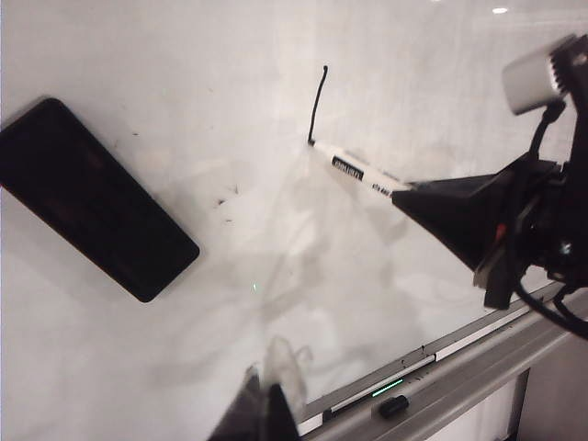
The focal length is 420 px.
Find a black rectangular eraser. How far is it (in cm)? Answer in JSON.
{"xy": [93, 197], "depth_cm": 23.0}
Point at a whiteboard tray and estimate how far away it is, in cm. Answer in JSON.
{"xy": [478, 368], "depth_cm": 54.1}
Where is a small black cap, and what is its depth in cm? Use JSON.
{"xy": [394, 404], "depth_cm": 46.7}
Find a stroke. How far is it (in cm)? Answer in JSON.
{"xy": [313, 113], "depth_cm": 32.5}
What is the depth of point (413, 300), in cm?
47.7
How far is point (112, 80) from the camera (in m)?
0.237
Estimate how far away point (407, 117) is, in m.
0.387
